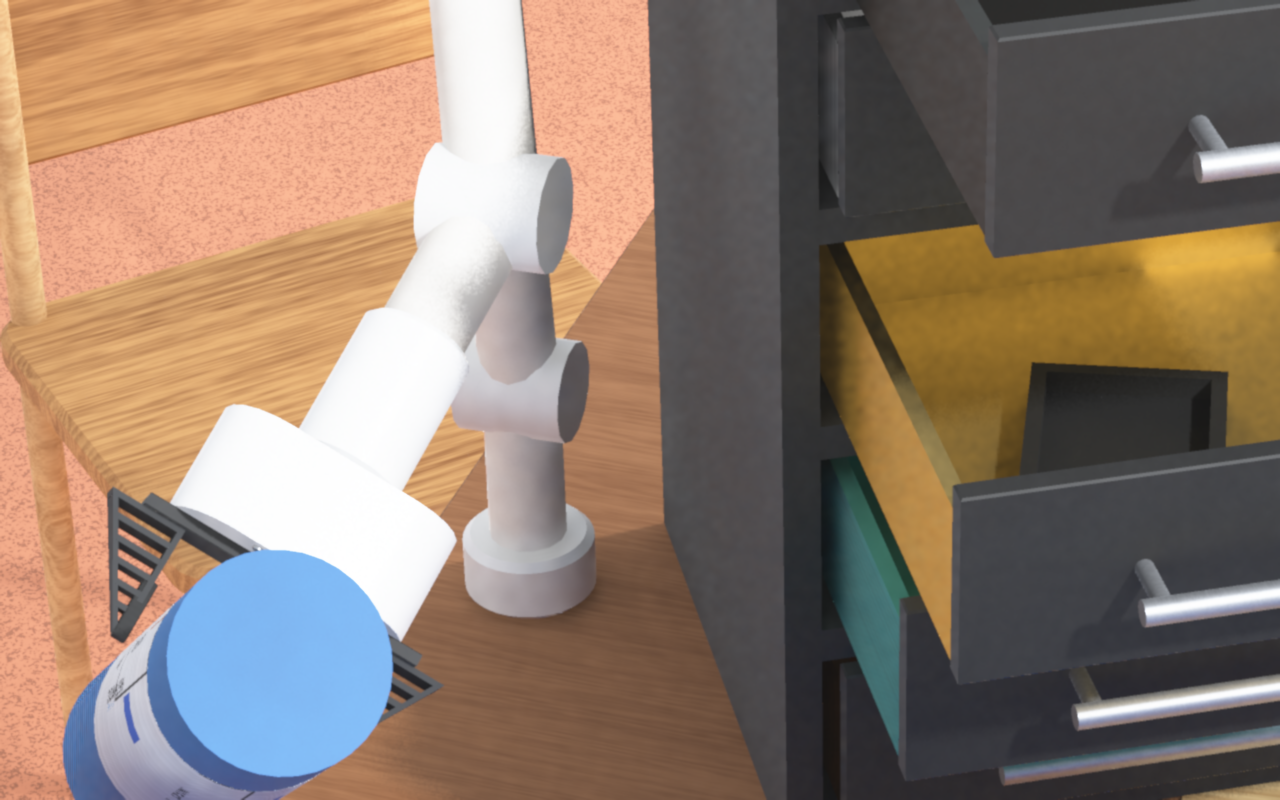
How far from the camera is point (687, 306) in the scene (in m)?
2.011

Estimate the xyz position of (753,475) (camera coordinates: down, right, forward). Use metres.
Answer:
(0.035, 0.052, 1.892)

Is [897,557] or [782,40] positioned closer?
[782,40]

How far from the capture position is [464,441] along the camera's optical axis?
9.860 ft

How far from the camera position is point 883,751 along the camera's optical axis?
1900mm

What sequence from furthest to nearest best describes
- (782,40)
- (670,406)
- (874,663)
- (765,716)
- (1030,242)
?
1. (670,406)
2. (765,716)
3. (874,663)
4. (782,40)
5. (1030,242)

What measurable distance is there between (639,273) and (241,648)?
2.839ft

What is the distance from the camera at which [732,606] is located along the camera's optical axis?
1997 mm

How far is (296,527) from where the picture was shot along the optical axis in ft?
5.620

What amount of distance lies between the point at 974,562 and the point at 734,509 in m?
0.351

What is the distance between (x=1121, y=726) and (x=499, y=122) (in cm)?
37.7

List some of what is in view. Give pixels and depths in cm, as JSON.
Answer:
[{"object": "bottle", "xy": [235, 688], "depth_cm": 155.7}]

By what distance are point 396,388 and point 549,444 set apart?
0.334 meters

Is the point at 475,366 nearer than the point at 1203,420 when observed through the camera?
No

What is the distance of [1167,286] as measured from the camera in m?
1.898

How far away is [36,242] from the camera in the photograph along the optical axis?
3.132 metres

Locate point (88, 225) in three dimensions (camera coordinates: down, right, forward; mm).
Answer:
(-179, -566, 4210)

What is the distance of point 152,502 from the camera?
5.625 ft
